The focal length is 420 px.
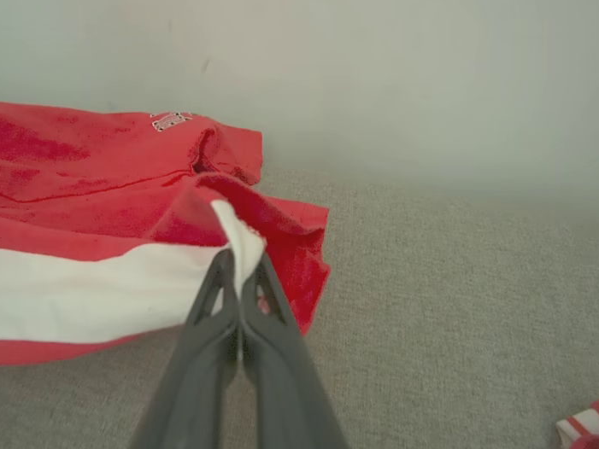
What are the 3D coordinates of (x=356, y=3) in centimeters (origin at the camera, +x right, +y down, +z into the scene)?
(4.7, -18.4, 36.6)

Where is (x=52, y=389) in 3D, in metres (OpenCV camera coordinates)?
(-0.118, 0.079, 0.185)

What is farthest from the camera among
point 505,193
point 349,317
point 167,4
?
point 505,193

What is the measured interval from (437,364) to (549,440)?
58mm

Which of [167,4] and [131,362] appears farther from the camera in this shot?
[167,4]

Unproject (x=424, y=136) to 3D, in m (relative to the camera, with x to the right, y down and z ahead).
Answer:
(0.123, -0.088, 0.440)

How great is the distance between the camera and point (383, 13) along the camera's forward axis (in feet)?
1.206

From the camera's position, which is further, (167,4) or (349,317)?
(167,4)

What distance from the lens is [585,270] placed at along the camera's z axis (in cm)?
28.7

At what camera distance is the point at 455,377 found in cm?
21.5

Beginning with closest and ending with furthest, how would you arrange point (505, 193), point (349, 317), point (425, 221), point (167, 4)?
point (349, 317) → point (425, 221) → point (167, 4) → point (505, 193)

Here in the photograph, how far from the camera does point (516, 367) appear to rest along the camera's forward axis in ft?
0.737

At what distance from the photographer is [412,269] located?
0.264m

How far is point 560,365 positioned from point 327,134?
0.990 ft

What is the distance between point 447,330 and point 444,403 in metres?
0.042

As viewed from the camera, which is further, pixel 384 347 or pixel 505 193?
pixel 505 193

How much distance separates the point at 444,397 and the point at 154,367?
0.470 feet

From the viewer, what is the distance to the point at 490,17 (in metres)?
0.359

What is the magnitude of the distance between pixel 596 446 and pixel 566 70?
1.022ft

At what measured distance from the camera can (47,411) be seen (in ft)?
0.584

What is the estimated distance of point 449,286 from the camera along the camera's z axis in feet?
0.848

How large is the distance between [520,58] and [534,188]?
145mm

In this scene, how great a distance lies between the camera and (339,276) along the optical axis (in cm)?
25.2
